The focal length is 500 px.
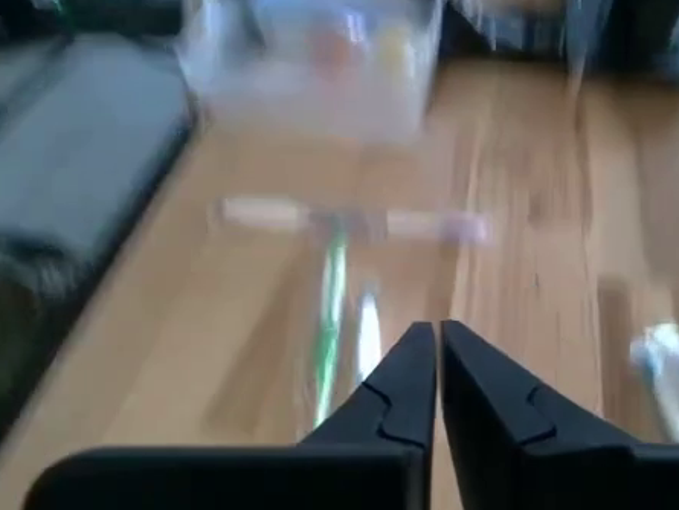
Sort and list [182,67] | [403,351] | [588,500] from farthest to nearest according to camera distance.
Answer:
[182,67], [403,351], [588,500]

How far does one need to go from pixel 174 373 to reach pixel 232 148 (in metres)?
0.189

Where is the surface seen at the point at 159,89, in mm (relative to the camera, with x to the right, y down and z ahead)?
(-163, -152, 474)

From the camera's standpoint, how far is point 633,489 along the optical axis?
0.111 ft

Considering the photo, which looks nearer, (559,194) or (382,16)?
(559,194)

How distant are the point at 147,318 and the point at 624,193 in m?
0.331

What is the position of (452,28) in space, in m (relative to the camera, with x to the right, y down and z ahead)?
(0.098, -0.197, 0.420)

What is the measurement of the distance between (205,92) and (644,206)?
33.9 centimetres

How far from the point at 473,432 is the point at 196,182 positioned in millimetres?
352

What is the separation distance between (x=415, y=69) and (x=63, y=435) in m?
0.305

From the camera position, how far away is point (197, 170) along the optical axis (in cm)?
40.0

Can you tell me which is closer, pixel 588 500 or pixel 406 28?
pixel 588 500

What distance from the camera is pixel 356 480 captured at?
3.5cm

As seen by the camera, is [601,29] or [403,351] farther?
[601,29]

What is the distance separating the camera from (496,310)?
291 millimetres

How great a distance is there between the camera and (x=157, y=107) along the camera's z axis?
0.458m

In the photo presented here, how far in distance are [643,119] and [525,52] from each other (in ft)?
0.377

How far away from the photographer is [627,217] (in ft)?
1.038

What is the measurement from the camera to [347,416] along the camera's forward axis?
65mm

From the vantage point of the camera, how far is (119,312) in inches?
12.98

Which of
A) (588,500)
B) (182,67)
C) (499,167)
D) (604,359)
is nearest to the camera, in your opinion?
(588,500)

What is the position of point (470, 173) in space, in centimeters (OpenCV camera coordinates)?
(9.8, -6.1, 36.0)

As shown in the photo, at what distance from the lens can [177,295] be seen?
1.087 ft
